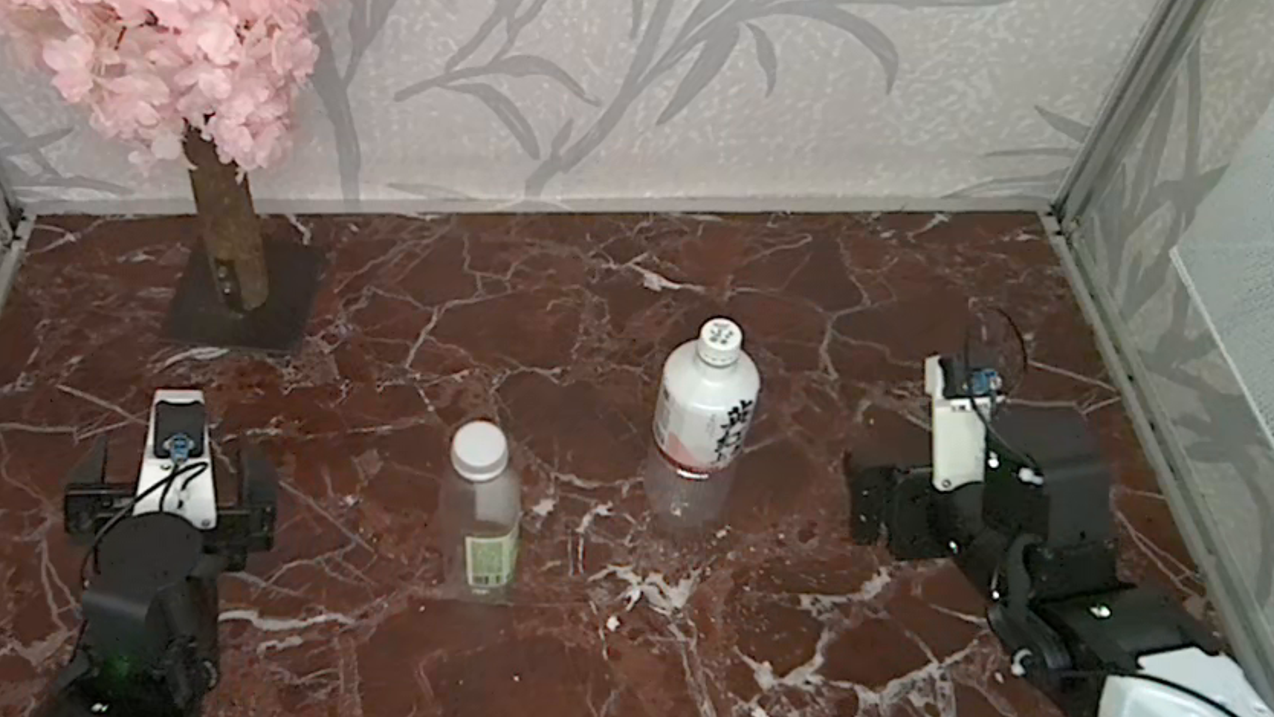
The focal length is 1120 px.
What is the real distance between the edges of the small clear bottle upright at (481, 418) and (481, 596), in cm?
17.7
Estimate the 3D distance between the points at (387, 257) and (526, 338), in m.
0.179
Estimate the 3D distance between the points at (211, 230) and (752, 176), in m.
0.593
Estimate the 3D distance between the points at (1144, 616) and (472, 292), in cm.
69.1
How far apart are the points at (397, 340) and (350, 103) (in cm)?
25.7
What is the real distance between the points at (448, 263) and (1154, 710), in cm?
77.5
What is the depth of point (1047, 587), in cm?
63.8
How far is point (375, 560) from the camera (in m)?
0.968
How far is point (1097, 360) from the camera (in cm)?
111.4
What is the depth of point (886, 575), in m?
0.960
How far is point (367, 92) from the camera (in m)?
1.160
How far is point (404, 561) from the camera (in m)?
0.968
